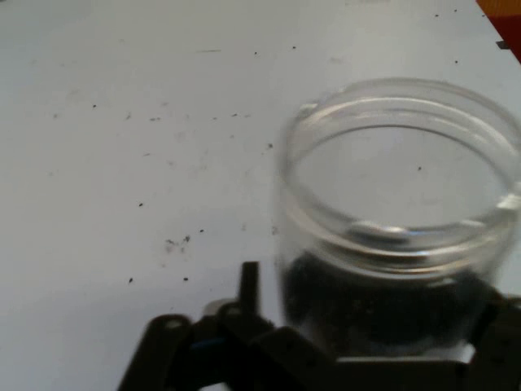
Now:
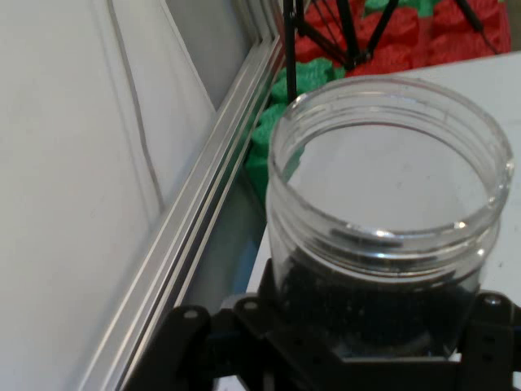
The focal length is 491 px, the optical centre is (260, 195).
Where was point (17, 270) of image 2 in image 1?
out of view
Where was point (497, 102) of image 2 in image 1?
[194, 32]
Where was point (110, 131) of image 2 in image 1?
out of view
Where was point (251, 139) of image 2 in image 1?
out of view
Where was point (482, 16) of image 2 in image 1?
out of view
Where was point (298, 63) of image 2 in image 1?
out of view
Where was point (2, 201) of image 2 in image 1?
out of view
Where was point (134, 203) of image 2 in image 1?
out of view
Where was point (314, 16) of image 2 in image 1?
out of view
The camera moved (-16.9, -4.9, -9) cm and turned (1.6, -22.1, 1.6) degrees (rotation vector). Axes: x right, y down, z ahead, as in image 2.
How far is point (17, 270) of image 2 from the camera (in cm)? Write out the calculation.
Match in image 1: out of view, so can't triangulate
Depth ≈ 53.0 cm
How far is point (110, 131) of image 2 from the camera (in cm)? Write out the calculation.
Match in image 1: out of view, so can't triangulate
Depth ≈ 68.0 cm
